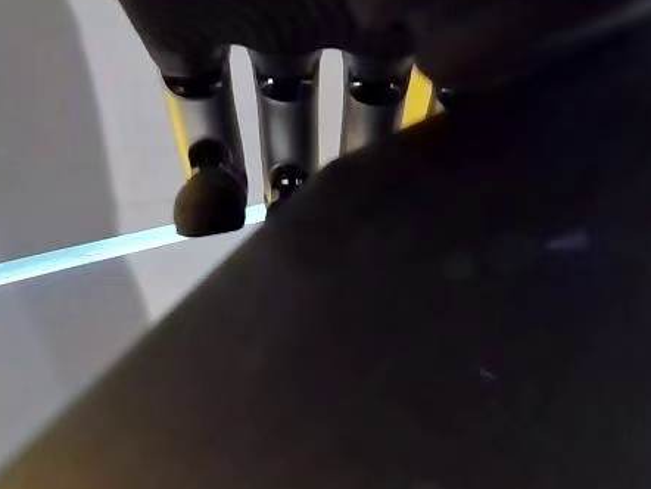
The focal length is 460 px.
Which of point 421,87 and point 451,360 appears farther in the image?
point 421,87

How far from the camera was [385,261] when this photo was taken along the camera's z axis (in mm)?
68

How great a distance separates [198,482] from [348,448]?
0.022m

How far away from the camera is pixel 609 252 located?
0.209 ft

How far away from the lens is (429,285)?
0.066m

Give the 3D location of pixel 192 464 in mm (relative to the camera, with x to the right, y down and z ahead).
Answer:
(-19, 31, 62)

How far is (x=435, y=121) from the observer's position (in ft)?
0.251

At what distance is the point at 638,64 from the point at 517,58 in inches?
0.90

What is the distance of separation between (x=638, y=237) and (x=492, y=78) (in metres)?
0.029

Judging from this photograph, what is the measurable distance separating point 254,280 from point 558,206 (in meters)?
0.046

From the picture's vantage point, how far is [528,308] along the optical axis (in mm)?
62

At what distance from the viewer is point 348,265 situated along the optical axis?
6.9cm

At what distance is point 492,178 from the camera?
7.0 cm

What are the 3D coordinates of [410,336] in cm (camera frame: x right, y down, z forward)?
(1.2, 1.3, 6.3)

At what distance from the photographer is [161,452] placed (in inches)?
2.51

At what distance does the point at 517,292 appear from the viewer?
63 mm

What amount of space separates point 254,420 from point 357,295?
0.023 metres

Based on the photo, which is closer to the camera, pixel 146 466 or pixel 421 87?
pixel 146 466

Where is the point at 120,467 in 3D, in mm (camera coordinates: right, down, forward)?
(-31, 33, 64)
